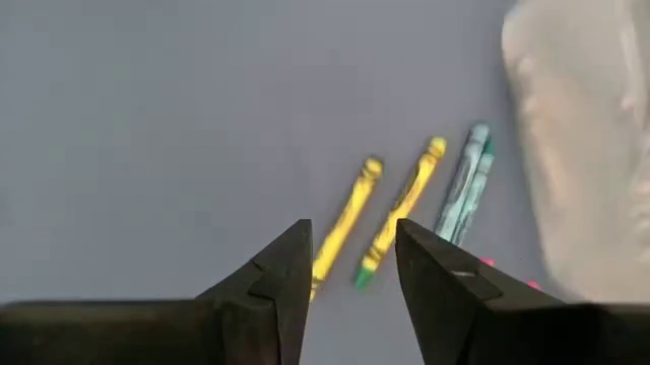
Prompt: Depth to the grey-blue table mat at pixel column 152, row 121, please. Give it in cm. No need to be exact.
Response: 16 cm

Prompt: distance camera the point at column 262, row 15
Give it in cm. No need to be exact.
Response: 16 cm

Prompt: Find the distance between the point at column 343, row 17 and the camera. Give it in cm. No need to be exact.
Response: 17 cm

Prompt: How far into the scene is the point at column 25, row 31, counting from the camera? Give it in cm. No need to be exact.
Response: 15 cm

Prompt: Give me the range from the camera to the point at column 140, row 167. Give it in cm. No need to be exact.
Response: 16 cm

